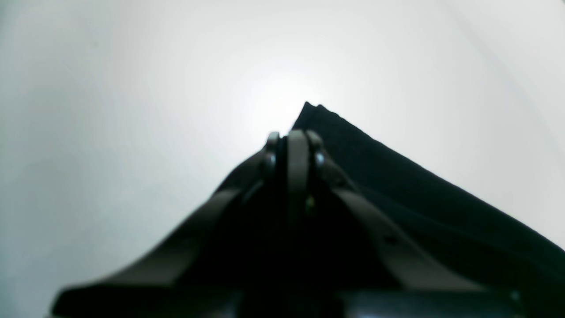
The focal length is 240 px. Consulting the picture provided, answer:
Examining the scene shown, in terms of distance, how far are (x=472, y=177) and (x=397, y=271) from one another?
8.81 inches

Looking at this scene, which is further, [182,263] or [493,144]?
[493,144]

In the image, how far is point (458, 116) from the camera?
0.218 meters

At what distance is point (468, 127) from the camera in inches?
8.62

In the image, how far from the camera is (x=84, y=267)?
181mm

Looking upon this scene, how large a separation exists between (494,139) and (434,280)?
23.9 centimetres

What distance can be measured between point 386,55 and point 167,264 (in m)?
0.230

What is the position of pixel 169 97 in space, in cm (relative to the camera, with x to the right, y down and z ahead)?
(-9.4, -5.1, 19.2)

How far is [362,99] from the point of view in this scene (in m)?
0.210

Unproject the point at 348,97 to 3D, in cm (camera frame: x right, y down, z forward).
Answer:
(5.4, -5.6, 21.0)

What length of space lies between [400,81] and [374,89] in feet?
0.082

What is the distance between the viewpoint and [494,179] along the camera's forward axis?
0.731ft

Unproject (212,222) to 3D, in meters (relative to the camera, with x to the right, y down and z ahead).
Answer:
(-0.021, 0.017, 0.068)

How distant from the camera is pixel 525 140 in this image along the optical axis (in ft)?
0.735

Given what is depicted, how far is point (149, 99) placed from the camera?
19.0 centimetres

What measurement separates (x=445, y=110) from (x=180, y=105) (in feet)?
0.757

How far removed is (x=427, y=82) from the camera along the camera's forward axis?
0.216 meters

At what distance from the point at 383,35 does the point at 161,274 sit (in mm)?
242

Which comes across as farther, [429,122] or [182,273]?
[429,122]

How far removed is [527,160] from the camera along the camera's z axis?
0.737 feet
